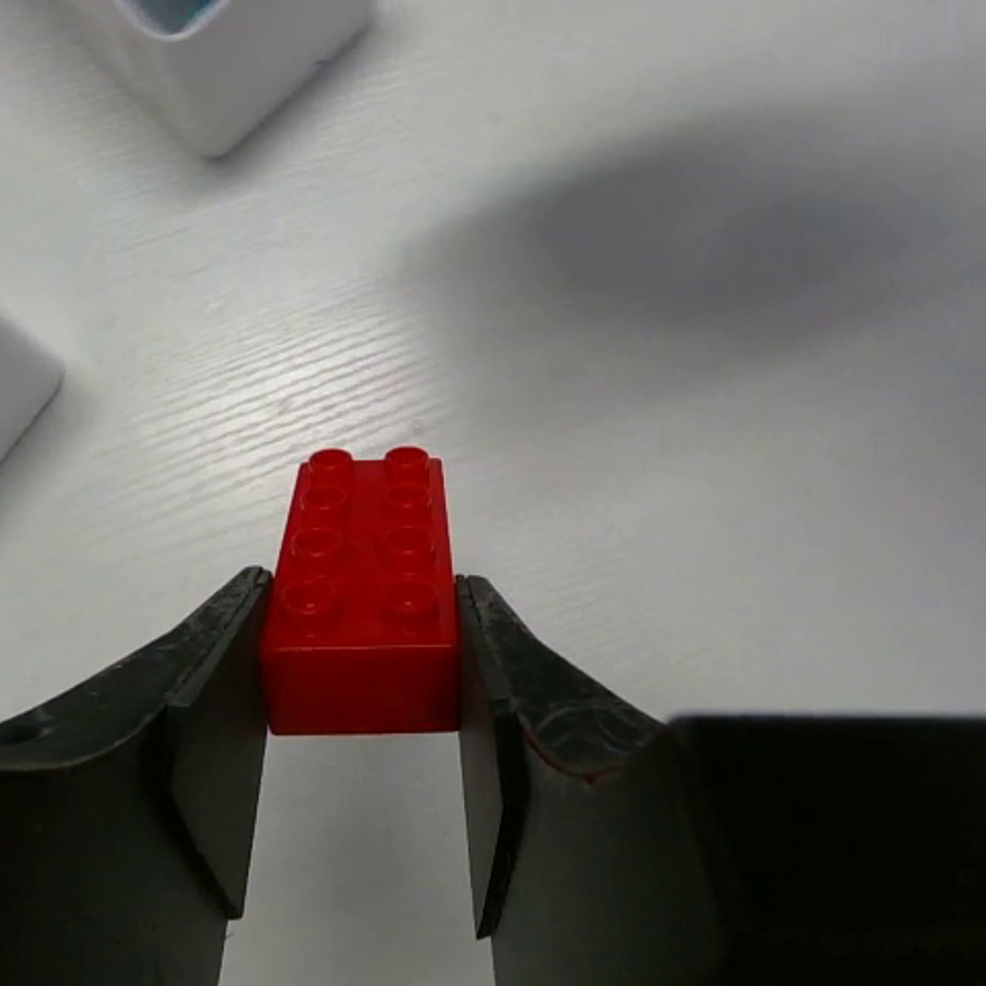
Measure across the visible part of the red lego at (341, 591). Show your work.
Physical size ≈ 3.0 cm
Edges: (272, 593), (453, 589)
Apparent size = sqrt((453 - 272)^2 + (593 - 589)^2) = 181 px
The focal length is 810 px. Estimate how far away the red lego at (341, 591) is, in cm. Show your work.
Distance from the camera = focal length * physical size / apparent size = 810 * 3.0 / 181 = 13.4 cm
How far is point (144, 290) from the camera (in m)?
0.29
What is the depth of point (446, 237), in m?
0.30
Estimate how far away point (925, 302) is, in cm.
30.2
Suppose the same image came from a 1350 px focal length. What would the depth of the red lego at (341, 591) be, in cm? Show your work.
Distance from the camera = focal length * physical size / apparent size = 1350 * 3.0 / 181 = 22.4 cm
